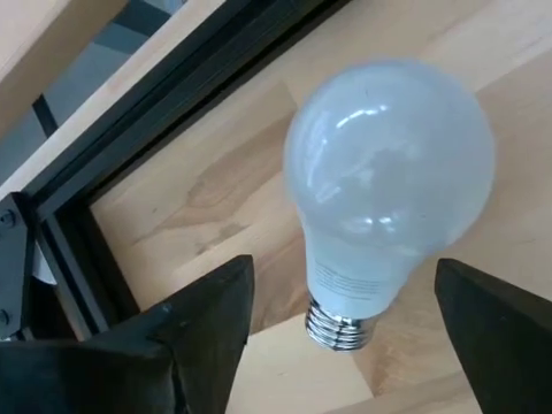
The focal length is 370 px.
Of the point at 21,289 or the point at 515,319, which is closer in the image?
the point at 515,319

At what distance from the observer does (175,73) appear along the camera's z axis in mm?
143

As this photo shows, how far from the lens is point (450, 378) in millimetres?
126

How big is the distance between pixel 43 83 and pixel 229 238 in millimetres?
122

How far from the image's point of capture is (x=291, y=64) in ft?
0.45

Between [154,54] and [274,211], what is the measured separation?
0.09m

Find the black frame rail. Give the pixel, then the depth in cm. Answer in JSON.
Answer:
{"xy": [177, 127], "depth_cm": 15.9}

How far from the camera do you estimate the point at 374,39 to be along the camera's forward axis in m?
0.12

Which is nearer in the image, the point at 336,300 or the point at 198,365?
the point at 198,365

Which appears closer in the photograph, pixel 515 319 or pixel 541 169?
pixel 515 319

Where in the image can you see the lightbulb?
(390, 173)

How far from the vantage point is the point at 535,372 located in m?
0.06

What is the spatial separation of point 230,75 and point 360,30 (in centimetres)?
5.1

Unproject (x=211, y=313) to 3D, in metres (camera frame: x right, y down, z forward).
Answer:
(-0.013, 0.021, 0.076)

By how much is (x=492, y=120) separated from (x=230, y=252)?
110mm

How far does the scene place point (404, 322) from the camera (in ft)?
0.43

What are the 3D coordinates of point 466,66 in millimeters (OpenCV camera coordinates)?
(60, -44, 113)

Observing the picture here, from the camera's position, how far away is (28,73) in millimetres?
179

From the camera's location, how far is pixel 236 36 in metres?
0.13
